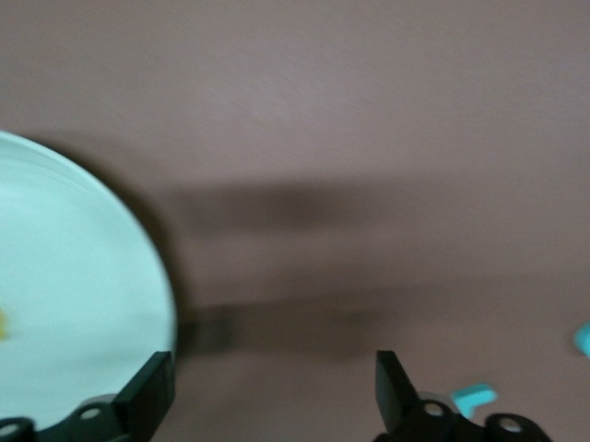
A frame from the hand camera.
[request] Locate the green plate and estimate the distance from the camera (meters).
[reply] [74, 304], 0.211 metres
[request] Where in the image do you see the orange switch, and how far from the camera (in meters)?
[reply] I can't see the orange switch here.
